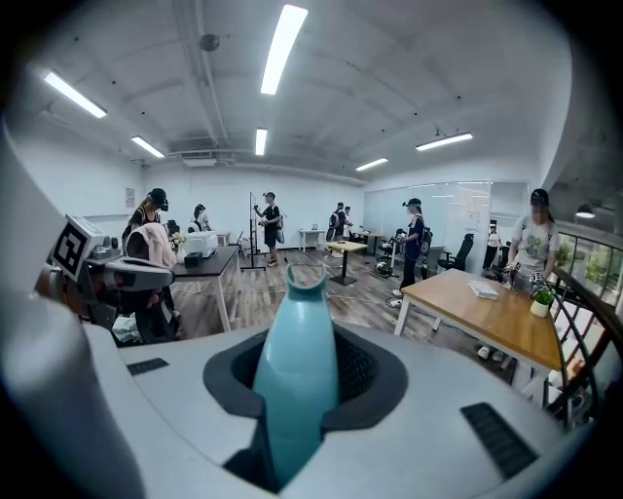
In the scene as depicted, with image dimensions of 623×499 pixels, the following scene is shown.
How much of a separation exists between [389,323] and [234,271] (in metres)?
3.182

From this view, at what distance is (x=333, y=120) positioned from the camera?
3.010 metres

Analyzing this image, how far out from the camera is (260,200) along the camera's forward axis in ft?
15.395

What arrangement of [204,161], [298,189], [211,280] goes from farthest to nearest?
1. [298,189]
2. [204,161]
3. [211,280]

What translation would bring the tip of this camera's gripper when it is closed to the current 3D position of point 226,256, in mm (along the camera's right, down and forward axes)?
(-947, 41, 1429)

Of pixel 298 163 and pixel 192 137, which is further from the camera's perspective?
pixel 298 163

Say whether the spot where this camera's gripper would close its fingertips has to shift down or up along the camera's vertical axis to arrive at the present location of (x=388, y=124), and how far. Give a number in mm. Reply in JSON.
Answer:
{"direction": "up", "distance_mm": 3231}

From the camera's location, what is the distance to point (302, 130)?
137.20 inches

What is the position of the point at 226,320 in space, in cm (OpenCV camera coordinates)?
(-80.4, 68.4, 121.5)

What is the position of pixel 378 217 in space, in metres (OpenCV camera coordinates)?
(2.523, -1.146, 5.148)

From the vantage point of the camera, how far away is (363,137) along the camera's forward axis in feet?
12.155

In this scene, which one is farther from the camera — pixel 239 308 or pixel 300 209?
pixel 300 209

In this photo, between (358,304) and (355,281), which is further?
(355,281)

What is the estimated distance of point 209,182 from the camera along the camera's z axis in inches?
159.33

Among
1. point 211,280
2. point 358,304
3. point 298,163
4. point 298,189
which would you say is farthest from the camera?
point 298,189

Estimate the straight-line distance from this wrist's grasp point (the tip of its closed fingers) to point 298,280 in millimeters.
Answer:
2827

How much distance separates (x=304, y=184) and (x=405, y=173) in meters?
3.463

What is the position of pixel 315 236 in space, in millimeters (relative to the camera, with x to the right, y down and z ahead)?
(206, -470, 5635)

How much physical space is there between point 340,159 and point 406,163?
2.357 metres

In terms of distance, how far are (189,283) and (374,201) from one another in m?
6.181

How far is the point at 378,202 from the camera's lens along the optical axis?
5130mm

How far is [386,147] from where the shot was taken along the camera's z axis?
3760 mm

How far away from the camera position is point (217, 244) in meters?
1.761

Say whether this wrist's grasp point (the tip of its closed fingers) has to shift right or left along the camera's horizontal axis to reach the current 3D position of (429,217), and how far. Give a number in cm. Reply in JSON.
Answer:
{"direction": "right", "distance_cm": 327.1}

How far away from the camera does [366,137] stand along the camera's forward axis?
368.1cm

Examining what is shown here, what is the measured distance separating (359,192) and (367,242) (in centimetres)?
222.7

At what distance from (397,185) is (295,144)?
3684 mm
